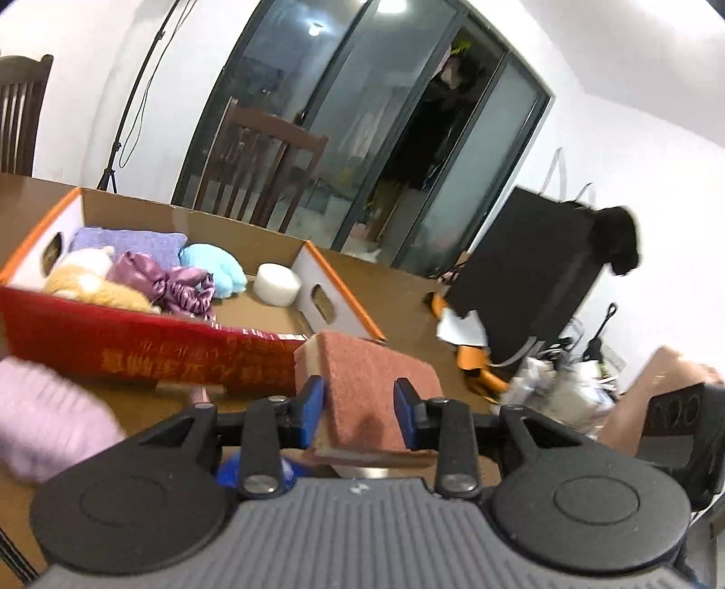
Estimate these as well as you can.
Would the brown-topped sponge at (369, 390) need a longer hook than the white round sponge at (277, 285) to pull it in to the camera?
no
Sweeping a ruler's edge bottom-to-top across the picture, which object does it meet first, the brown-topped sponge at (369, 390) or the white round sponge at (277, 285)?
the brown-topped sponge
Which side of the photo, bottom or top, should a crop start from so that the white round sponge at (277, 285) disappears before the brown-topped sponge at (369, 390)?
top
With depth measured from the camera, does `depth(the white round sponge at (277, 285)) > depth(the brown-topped sponge at (369, 390))` hold?
yes
